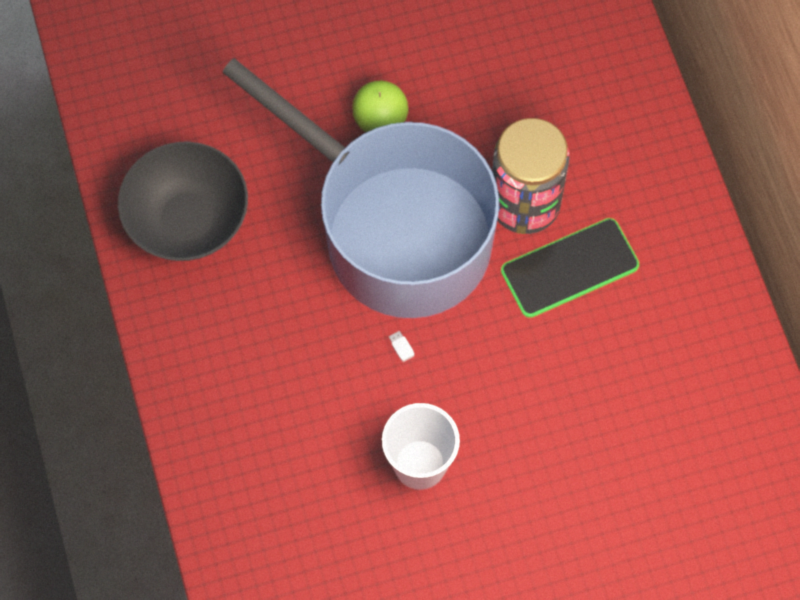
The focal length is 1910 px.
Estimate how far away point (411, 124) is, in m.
2.191
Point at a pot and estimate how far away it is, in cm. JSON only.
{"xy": [398, 209], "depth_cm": 227.4}
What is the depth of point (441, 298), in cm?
218.4
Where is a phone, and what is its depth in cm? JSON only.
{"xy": [569, 267], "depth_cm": 224.2}
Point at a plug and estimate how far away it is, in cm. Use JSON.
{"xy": [401, 346], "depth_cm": 220.7}
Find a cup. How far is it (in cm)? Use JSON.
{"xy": [420, 444], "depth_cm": 216.9}
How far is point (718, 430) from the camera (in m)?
2.178
